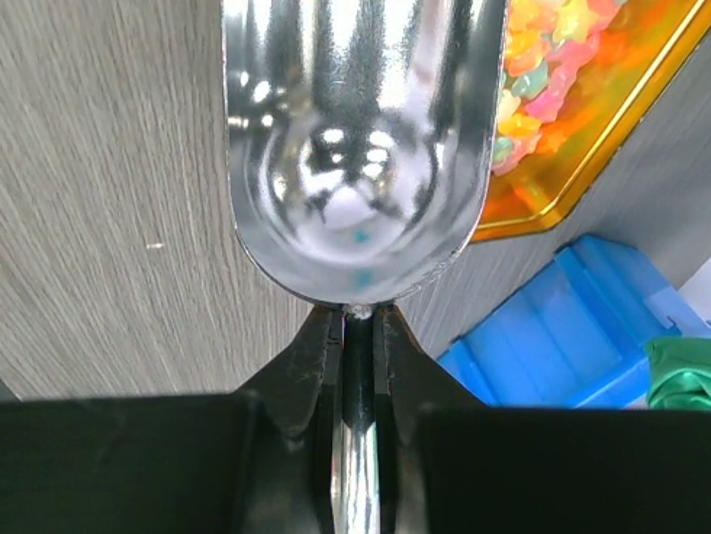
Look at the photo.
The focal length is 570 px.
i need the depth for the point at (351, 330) Around 0.126 metres
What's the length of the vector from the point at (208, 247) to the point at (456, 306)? Around 0.251 metres
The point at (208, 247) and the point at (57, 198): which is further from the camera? The point at (208, 247)
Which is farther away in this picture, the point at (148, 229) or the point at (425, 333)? The point at (425, 333)
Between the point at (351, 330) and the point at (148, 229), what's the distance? Around 0.178 metres
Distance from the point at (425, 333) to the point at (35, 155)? Around 0.355 metres
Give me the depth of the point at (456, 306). Around 0.486 metres
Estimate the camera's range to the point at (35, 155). Around 0.217 metres
